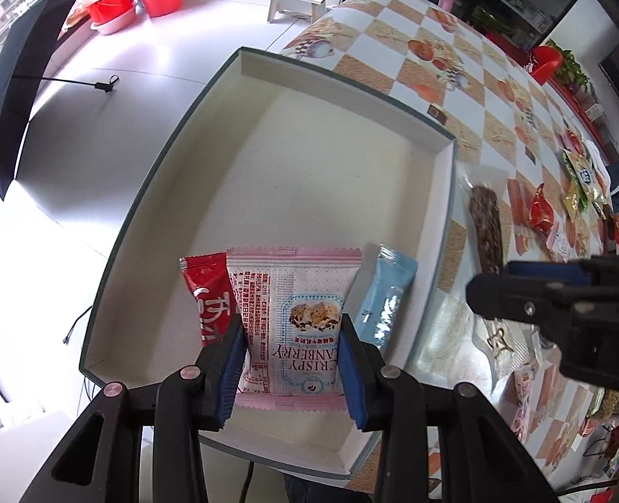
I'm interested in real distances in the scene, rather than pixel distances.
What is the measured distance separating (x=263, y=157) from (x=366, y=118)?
0.331 feet

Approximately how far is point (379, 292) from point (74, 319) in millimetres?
935

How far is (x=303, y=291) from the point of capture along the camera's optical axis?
11.8cm

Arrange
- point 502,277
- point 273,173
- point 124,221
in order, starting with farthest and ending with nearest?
1. point 273,173
2. point 124,221
3. point 502,277

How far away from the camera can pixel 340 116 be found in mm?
207

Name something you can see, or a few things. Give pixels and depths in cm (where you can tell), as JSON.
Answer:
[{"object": "red packet", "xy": [209, 293], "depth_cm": 14.7}, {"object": "light blue packet", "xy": [387, 301], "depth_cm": 17.2}, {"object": "black umbrella", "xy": [14, 89]}, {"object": "pink cranberry crisp packet", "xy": [293, 306], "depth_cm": 11.7}]

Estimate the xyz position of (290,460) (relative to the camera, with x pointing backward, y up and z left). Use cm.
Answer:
(-13.5, -13.6, 1.0)

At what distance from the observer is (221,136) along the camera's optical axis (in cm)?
18.4

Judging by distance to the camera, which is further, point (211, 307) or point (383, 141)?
point (383, 141)

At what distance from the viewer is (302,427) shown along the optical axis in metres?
0.16

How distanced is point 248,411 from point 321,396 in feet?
0.25

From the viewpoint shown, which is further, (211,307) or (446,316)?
(446,316)

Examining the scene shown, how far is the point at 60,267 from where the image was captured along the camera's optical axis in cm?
61.4

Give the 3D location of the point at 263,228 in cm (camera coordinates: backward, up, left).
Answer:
(-17.9, 1.6, 3.1)

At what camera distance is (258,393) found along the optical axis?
4.53 inches

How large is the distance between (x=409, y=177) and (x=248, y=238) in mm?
139

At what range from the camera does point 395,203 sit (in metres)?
0.20

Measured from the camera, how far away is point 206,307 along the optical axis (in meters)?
0.14
